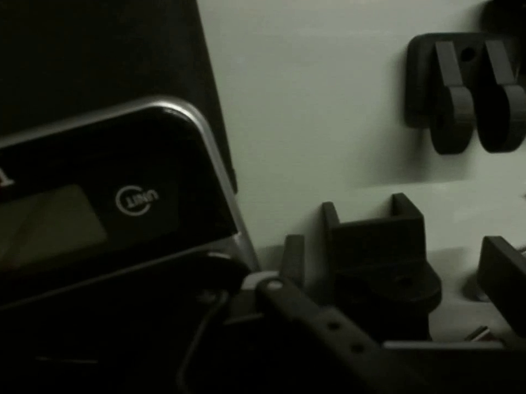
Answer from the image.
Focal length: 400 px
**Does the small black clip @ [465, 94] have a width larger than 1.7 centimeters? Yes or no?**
yes

